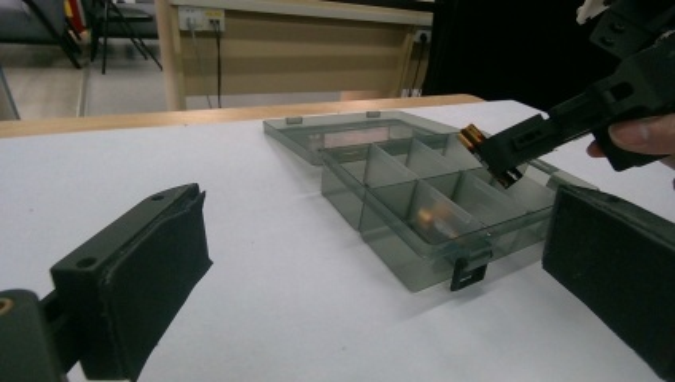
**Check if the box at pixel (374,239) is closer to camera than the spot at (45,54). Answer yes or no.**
Yes

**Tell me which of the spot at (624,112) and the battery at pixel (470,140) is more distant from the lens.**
battery at pixel (470,140)

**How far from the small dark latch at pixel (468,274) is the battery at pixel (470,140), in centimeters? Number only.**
8.8

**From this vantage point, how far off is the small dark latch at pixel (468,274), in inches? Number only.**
8.5

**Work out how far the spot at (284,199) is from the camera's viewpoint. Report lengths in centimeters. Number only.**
29.2

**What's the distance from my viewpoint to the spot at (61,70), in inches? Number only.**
96.1

